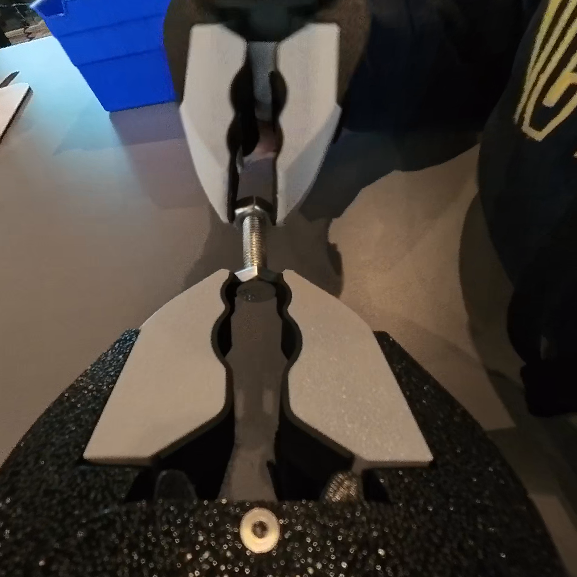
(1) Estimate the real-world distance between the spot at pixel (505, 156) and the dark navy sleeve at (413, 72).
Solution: About 4.5 in.
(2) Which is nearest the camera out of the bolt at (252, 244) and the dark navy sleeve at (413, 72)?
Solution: The nearer one is the bolt.
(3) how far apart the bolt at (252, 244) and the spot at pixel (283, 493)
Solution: 4.1 in or so.
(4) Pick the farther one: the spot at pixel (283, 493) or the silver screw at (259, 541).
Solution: That would be the spot at pixel (283, 493).
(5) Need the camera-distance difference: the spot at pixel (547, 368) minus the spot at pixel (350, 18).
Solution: Looks like -0.9 in.
